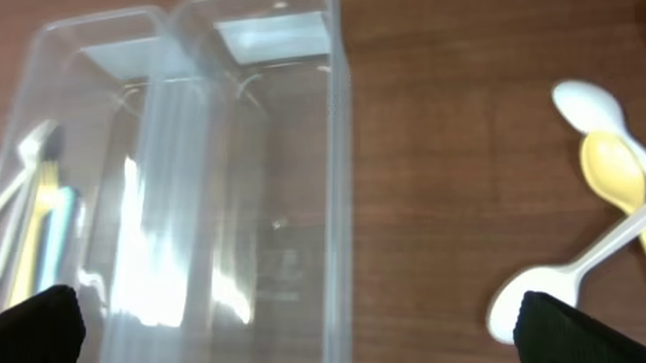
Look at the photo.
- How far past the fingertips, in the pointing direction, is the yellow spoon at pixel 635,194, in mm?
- roughly 182 mm
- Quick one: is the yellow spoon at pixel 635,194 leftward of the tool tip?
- no
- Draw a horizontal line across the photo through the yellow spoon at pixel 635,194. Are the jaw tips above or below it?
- below
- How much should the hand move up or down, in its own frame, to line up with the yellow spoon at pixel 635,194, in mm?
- 79 mm down
